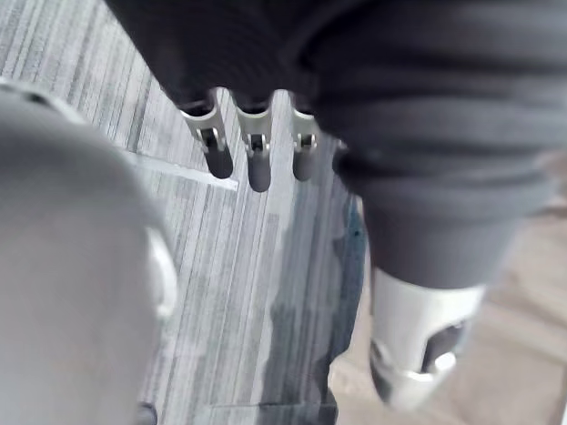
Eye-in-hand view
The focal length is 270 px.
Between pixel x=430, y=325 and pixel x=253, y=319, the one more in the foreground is pixel x=430, y=325.
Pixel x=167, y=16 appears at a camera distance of 6.7 centimeters.
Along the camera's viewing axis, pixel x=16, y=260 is 11.9 centimeters out.
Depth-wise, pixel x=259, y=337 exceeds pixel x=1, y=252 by 51.4 centimeters.
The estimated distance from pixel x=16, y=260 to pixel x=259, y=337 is 58.0 centimeters.
